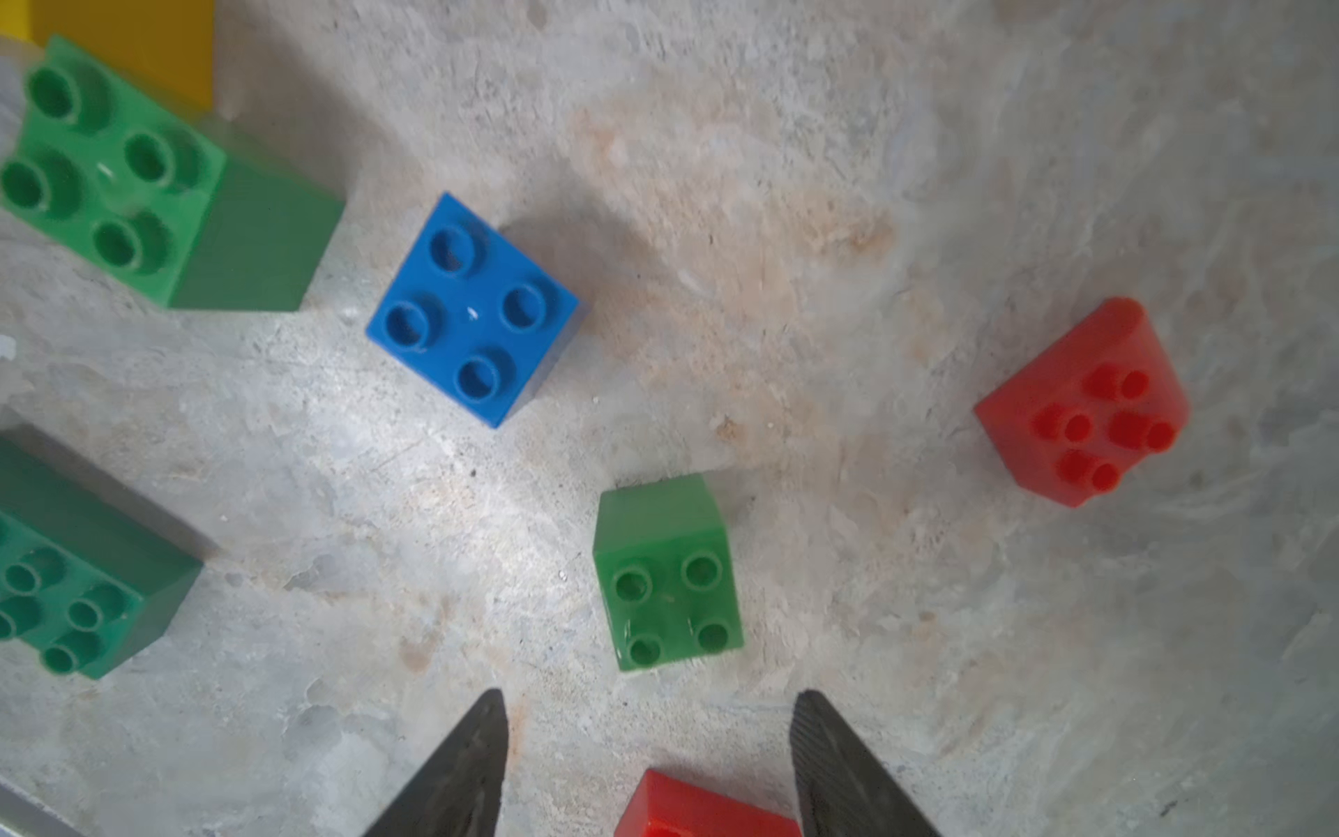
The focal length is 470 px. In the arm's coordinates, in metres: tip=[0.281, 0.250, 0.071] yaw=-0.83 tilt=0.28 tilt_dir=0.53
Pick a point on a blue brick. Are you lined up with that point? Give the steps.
Blue brick: at (471, 307)
Going straight down, the gripper lands at: (650, 644)
Offset right in the picture ≈ -0.036 m
Offset up in the picture ≈ 0.073 m
Picture right, in the arm's axes = (cos(yaw), sin(yaw)) = (cos(-0.83), sin(-0.83)) = (0.675, -0.738)
Picture up, in the arm's axes = (-sin(yaw), cos(yaw)) = (0.738, 0.675)
Move = offset right * picture right + offset up * picture up = -0.036 * (0.675, -0.738) + 0.073 * (0.738, 0.675) = (0.030, 0.076) m
Target = tip + move = (0.281, 0.250) + (0.030, 0.076) = (0.311, 0.326) m
Distance to move = sqrt(0.030^2 + 0.076^2) = 0.082 m
Lined up (within 0.02 m)? 0.082 >= 0.02, so no
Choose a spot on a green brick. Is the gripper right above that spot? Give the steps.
Green brick: at (666, 572)
Going straight down, the gripper lands at: (650, 644)
Offset right in the picture ≈ 0.003 m
Offset up in the picture ≈ 0.017 m
Picture right, in the arm's axes = (cos(yaw), sin(yaw)) = (cos(-0.83), sin(-0.83)) = (0.675, -0.738)
Picture up, in the arm's axes = (-sin(yaw), cos(yaw)) = (0.738, 0.675)
Move = offset right * picture right + offset up * picture up = 0.003 * (0.675, -0.738) + 0.017 * (0.738, 0.675) = (0.015, 0.009) m
Target = tip + move = (0.281, 0.250) + (0.015, 0.009) = (0.296, 0.259) m
Distance to move = sqrt(0.015^2 + 0.009^2) = 0.017 m
Lined up (within 0.02 m)? 0.017 < 0.02, so yes
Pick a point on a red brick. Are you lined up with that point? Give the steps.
Red brick: at (707, 809)
Going straight down, the gripper lands at: (650, 644)
Offset right in the picture ≈ 0.022 m
Offset up in the picture ≈ -0.084 m
Picture right, in the arm's axes = (cos(yaw), sin(yaw)) = (cos(-0.83), sin(-0.83)) = (0.675, -0.738)
Picture up, in the arm's axes = (-sin(yaw), cos(yaw)) = (0.738, 0.675)
Move = offset right * picture right + offset up * picture up = 0.022 * (0.675, -0.738) + (-0.084) * (0.738, 0.675) = (-0.047, -0.073) m
Target = tip + move = (0.281, 0.250) + (-0.047, -0.073) = (0.234, 0.177) m
Distance to move = sqrt((-0.047)^2 + (-0.073)^2) = 0.087 m
Lined up (within 0.02 m)? 0.087 >= 0.02, so no
